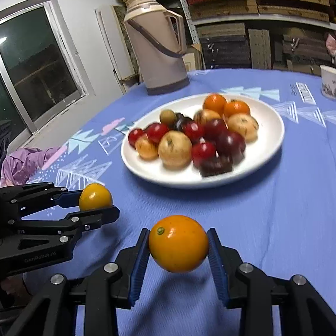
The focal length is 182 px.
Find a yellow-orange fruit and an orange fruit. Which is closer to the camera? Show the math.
Yellow-orange fruit: pixel (95, 197), depth ≈ 16.6 cm
Orange fruit: pixel (178, 244), depth ≈ 9.9 cm
Compare the depths: 9.9 < 16.6
Answer: orange fruit
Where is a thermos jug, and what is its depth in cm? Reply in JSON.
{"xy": [158, 44], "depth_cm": 40.9}
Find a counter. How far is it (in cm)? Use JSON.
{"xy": [328, 186], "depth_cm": 17.0}
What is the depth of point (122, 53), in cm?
130.0
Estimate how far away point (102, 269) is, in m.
0.075
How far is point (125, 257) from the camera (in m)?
0.089
